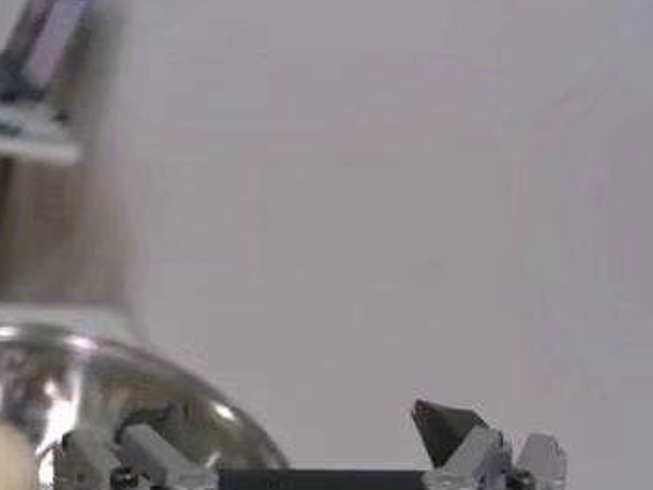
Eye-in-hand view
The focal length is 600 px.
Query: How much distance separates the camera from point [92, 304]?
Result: Estimated at 0.999m.
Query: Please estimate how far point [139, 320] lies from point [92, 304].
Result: Around 0.173m.
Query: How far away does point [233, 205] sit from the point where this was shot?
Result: Looks like 0.737m.
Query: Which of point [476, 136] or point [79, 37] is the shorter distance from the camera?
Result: Point [476, 136] is closer.
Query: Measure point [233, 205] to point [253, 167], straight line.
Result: Approximately 0.057m.
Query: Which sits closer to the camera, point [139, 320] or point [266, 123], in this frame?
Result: Looks like point [266, 123].
